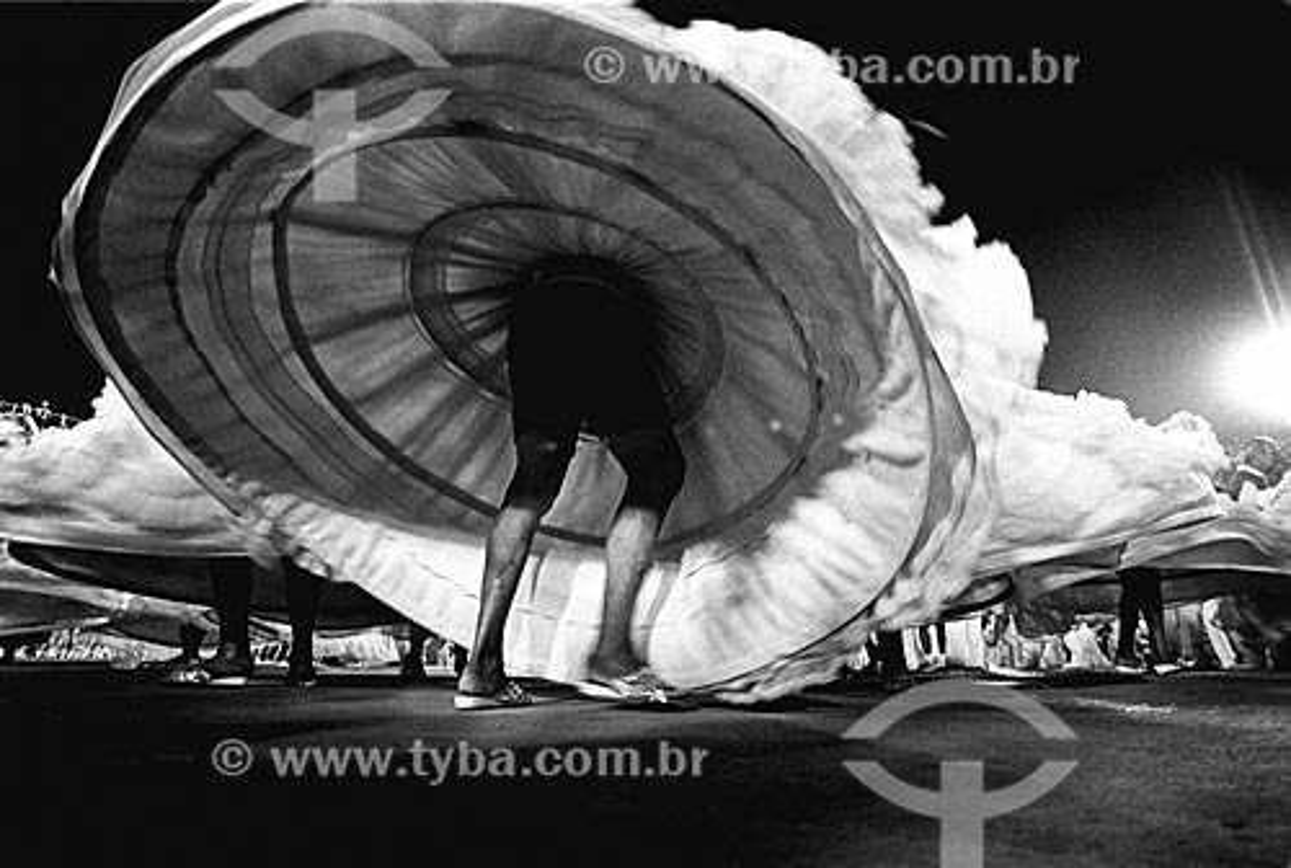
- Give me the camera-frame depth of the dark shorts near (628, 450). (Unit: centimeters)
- 431.0cm
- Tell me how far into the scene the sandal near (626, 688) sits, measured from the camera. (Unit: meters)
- 4.163m
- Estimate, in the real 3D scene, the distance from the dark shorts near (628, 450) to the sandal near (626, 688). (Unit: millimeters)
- 576mm
